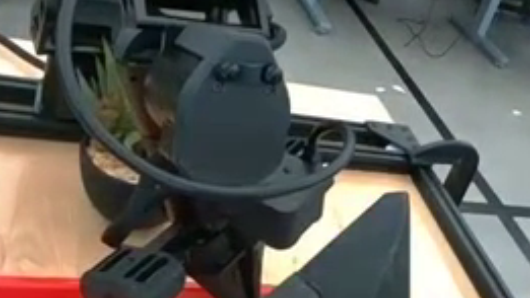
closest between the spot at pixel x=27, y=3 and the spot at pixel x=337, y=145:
the spot at pixel x=337, y=145
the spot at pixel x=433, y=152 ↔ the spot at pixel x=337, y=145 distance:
0.113 m
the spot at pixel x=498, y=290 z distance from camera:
0.583 m
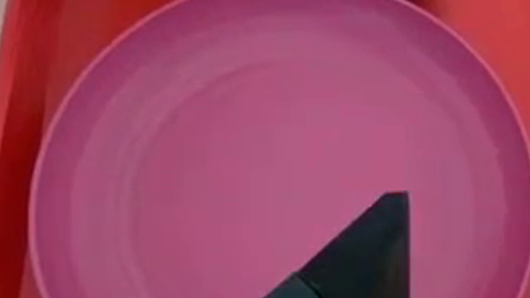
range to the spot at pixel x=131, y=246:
0.347 m
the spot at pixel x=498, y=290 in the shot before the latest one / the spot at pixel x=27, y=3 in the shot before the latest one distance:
2.482 m
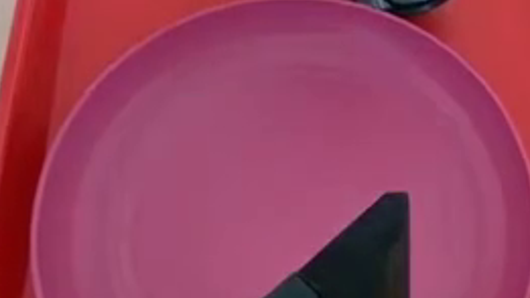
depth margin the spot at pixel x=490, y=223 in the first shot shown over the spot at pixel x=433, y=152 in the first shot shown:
1.573 m
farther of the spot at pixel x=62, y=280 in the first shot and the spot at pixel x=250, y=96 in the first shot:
the spot at pixel x=62, y=280 in the first shot
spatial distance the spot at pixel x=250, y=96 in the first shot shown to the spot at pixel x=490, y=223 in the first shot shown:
2.162 m
